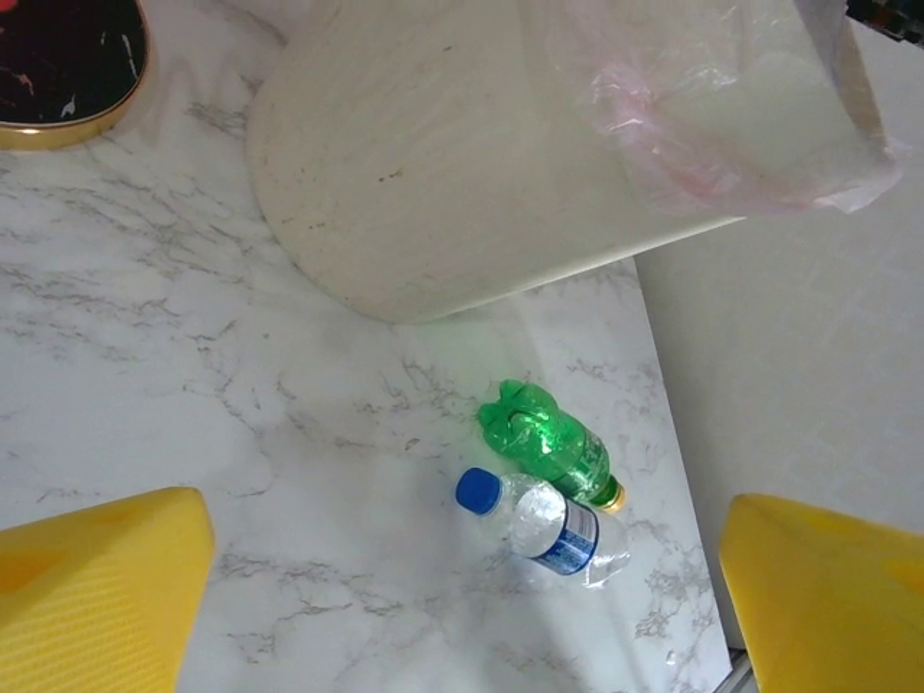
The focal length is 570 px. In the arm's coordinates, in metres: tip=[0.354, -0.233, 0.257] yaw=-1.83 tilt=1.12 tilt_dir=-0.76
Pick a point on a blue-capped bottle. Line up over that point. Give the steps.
Blue-capped bottle: pixel (546, 527)
Going straight down, the gripper lands at: (93, 550)
Error right in the picture: about 0.276 m
Error up in the picture: about 0.028 m
Picture right, in the arm's axes = (cos(yaw), sin(yaw)) = (cos(-1.83), sin(-1.83)) = (-0.256, -0.967)
Picture up, in the arm's axes = (-sin(yaw), cos(yaw)) = (0.967, -0.256)
Move = error right * picture right + error up * picture up = 0.276 * (-0.256, -0.967) + 0.028 * (0.967, -0.256) = (-0.044, -0.274) m
Goal = tip + move = (0.354, -0.233) + (-0.044, -0.274) = (0.310, -0.507) m
Distance to move = sqrt((-0.044)^2 + (-0.274)^2) = 0.278 m
Already lined up (within 0.02 m)? 0.278 >= 0.02, so no
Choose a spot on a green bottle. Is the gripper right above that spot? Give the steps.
Green bottle: pixel (524, 425)
Going straight down, the gripper lands at: (93, 550)
Error right in the picture: about 0.250 m
Error up in the picture: about 0.099 m
Picture right, in the arm's axes = (cos(yaw), sin(yaw)) = (cos(-1.83), sin(-1.83)) = (-0.256, -0.967)
Picture up, in the arm's axes = (-sin(yaw), cos(yaw)) = (0.967, -0.256)
Move = error right * picture right + error up * picture up = 0.250 * (-0.256, -0.967) + 0.099 * (0.967, -0.256) = (0.032, -0.267) m
Goal = tip + move = (0.354, -0.233) + (0.032, -0.267) = (0.386, -0.500) m
Distance to move = sqrt(0.032^2 + (-0.267)^2) = 0.269 m
Lined up (within 0.02 m)? 0.269 >= 0.02, so no
